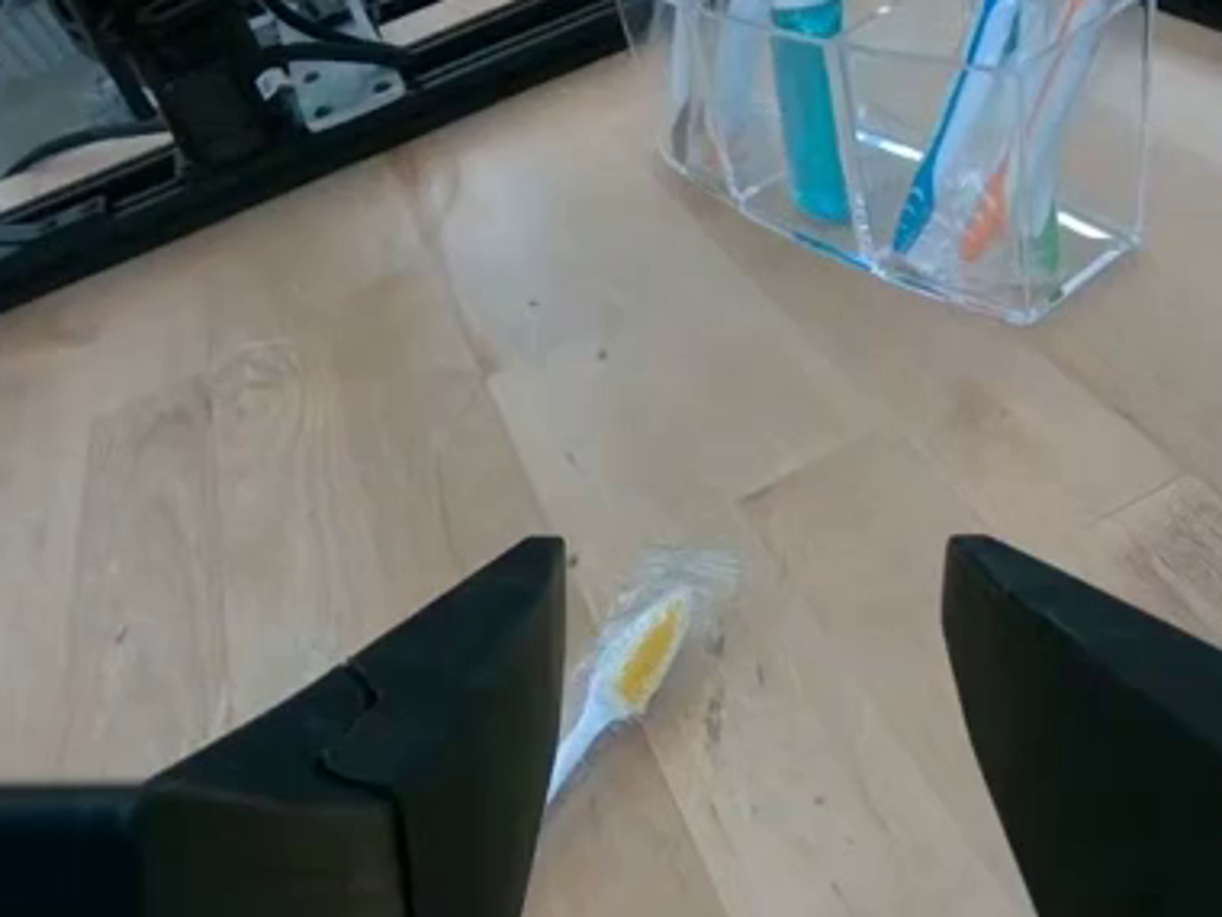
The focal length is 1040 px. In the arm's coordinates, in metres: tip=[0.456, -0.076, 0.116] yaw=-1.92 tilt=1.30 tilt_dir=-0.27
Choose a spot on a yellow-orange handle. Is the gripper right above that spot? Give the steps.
Yellow-orange handle: pixel (625, 664)
Spot straight below the gripper: below the picture
Offset right in the picture ≈ -0.044 m
Offset up in the picture ≈ 0.068 m
Picture right, in the arm's axes = (cos(yaw), sin(yaw)) = (cos(-1.92), sin(-1.92)) = (-0.342, -0.940)
Picture up, in the arm's axes = (-sin(yaw), cos(yaw)) = (0.940, -0.342)
Move = offset right * picture right + offset up * picture up = -0.044 * (-0.342, -0.940) + 0.068 * (0.940, -0.342) = (0.079, 0.018) m
New position = tip + move = (0.456, -0.076) + (0.079, 0.018) = (0.535, -0.058) m
Length of the move = sqrt(0.079^2 + 0.018^2) = 0.081 m
Lined up (within 0.02 m)? 0.081 >= 0.02, so no
